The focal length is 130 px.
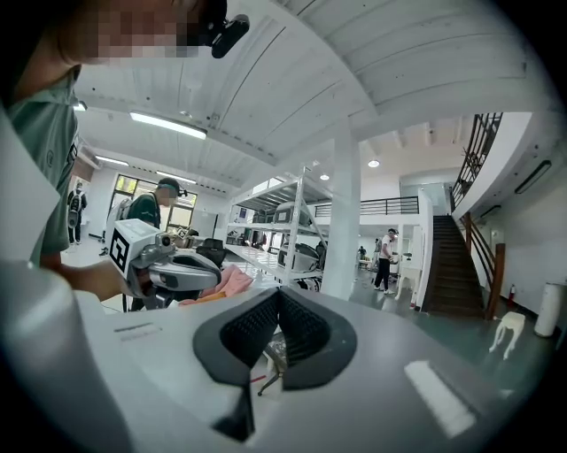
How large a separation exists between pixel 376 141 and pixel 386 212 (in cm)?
317.2

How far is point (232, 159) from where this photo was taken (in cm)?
297.4

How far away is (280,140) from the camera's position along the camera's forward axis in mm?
2116

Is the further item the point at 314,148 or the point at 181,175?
the point at 181,175

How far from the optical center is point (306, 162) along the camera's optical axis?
2.230 m

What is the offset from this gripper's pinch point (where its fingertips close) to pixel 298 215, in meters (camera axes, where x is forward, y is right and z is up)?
(1.026, 0.144, 0.116)

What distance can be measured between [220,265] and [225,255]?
0.214m

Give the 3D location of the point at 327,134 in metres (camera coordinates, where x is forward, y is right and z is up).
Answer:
(1.621, 0.634, 1.243)

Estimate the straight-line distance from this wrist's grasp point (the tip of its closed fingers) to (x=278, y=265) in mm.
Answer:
1409

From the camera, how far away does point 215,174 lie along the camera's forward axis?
3.840 meters

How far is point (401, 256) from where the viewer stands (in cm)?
405.6

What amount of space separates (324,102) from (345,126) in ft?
1.289

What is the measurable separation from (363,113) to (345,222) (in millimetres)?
1353

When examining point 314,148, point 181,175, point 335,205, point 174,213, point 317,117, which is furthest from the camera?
point 174,213

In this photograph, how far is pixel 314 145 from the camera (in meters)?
1.792

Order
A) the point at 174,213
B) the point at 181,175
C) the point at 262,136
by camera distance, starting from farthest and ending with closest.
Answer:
the point at 174,213
the point at 181,175
the point at 262,136

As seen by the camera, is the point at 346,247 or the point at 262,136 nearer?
the point at 346,247

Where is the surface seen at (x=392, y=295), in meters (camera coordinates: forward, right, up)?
(2.369, 2.592, -1.715)

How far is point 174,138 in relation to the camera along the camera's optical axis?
6.910 feet

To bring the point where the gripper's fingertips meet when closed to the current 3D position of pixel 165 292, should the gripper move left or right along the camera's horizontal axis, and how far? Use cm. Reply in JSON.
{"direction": "left", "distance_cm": 19.7}

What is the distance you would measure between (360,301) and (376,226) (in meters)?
4.670

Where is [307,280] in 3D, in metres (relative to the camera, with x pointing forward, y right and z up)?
(2.147, 0.439, -0.989)

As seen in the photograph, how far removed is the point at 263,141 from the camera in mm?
2186

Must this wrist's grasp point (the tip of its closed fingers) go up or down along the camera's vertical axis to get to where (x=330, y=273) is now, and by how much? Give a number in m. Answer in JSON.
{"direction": "down", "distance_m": 0.451}

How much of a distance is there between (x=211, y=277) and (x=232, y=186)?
4613 millimetres

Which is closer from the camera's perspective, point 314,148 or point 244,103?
point 244,103

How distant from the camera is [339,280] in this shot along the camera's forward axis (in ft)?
3.737
